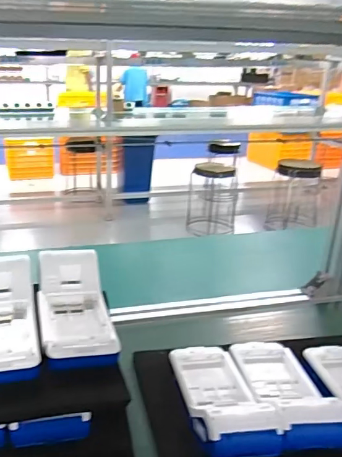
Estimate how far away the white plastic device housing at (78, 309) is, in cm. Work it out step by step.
Edge pixels: (69, 249), (82, 367)
Real size ~ 13.9 cm
Size in the image = sqrt((82 - 69)**2 + (367 - 249)**2) = 119 px
Focal length ~ 440 px
Depth = focal length * real size / size in the image = 440 * 13.9 / 119 = 51.4 cm
